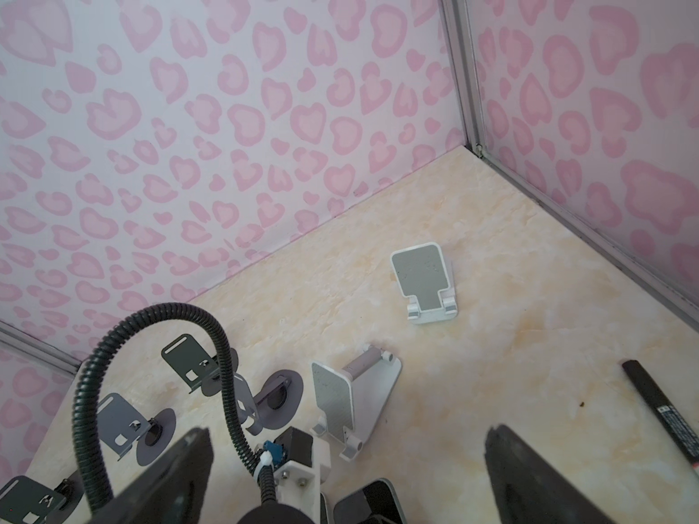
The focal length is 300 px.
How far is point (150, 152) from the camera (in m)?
0.59
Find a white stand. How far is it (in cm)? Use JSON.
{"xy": [346, 392], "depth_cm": 32.5}
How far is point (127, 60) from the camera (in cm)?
50.1
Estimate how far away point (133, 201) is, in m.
0.64
